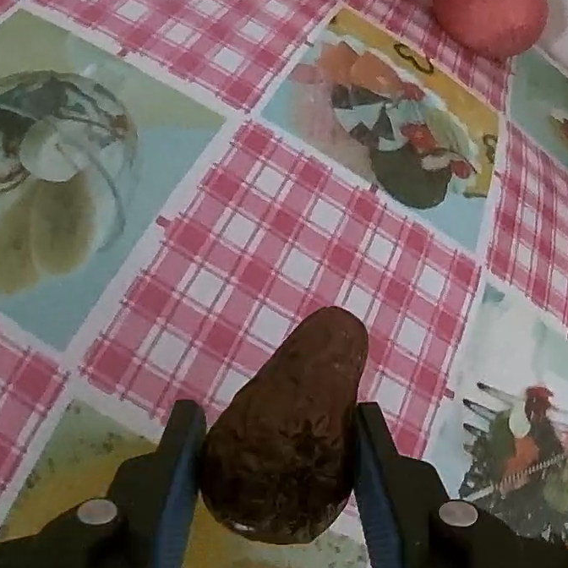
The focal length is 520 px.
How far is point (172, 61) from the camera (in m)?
0.208
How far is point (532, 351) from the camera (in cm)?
21.6
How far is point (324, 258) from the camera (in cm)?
19.6
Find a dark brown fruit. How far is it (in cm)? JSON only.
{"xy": [277, 463], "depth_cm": 9.9}
